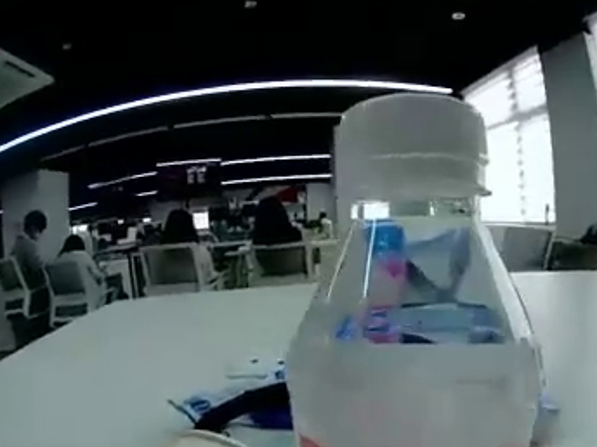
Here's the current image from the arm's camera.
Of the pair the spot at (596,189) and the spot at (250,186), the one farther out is the spot at (250,186).
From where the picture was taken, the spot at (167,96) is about 4.09 m away.
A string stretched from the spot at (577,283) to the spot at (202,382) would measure 0.89 m.
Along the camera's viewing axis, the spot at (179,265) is 2.60 m out.
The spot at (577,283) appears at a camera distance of 0.73 m.
